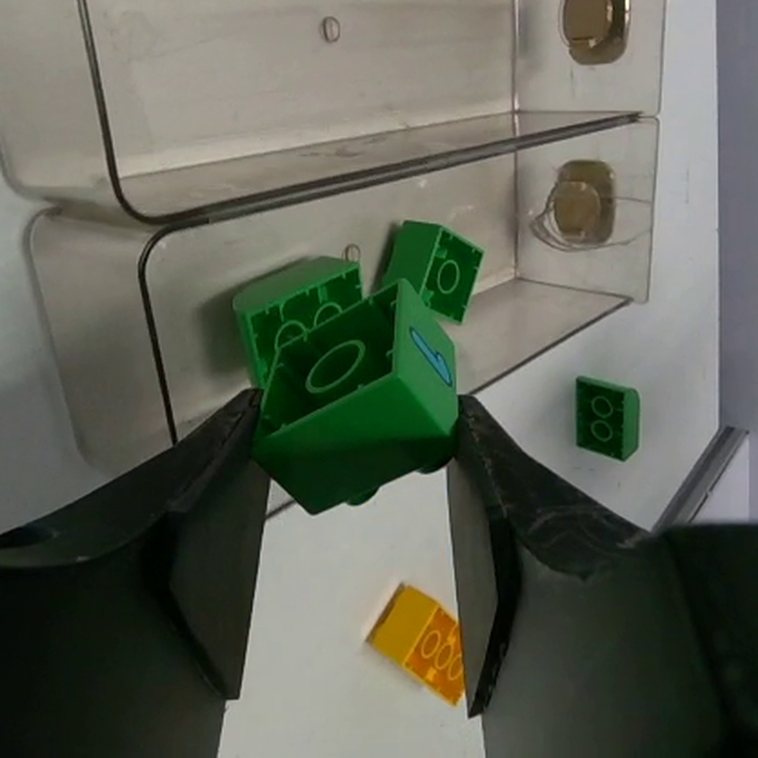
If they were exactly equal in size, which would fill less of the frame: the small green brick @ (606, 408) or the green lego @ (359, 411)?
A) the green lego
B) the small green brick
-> B
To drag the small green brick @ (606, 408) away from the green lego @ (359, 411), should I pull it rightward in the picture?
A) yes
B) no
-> A
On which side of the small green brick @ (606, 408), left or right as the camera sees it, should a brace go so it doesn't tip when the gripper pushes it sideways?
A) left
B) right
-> B
